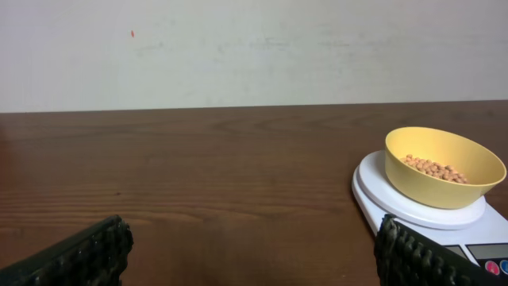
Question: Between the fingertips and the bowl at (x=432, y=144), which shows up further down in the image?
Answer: The fingertips.

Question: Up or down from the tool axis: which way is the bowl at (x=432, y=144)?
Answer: Down.

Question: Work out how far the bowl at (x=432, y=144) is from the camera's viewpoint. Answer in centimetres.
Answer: Approximately 34.3 centimetres.

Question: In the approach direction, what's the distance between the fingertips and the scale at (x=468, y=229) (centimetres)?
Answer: Approximately 13.7 centimetres.

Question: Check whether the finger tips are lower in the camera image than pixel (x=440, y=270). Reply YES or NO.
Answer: NO.

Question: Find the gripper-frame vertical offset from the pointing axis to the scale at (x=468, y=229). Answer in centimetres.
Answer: Down 13.3 centimetres.

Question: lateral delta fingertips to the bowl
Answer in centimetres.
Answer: Right 23.7 centimetres.

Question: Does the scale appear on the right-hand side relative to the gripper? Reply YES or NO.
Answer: YES.

